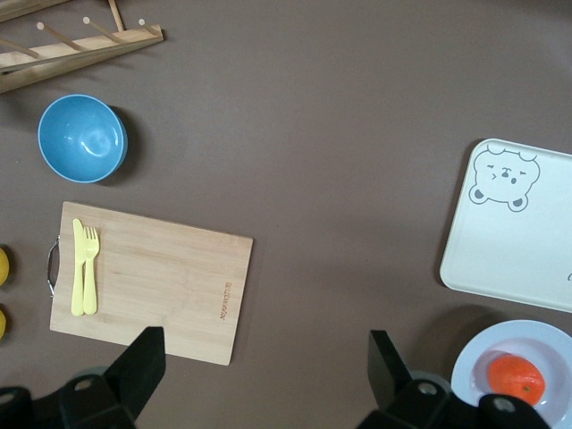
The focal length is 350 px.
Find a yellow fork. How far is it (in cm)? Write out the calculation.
Position in the image: (92, 240)
Edge pixels: (90, 314), (91, 227)
Apparent size = √((91 - 90)² + (314 - 227)²) = 87 px
Actual size ≈ 15.4 cm
Depth = focal length × actual size / apparent size = 350 × 15.4 / 87 = 62.0 cm
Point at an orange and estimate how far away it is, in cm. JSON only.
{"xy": [513, 375], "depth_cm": 58.6}
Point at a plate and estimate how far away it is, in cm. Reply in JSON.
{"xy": [537, 341], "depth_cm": 60.9}
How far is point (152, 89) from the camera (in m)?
0.571
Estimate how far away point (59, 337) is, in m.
0.626
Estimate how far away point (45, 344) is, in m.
0.628
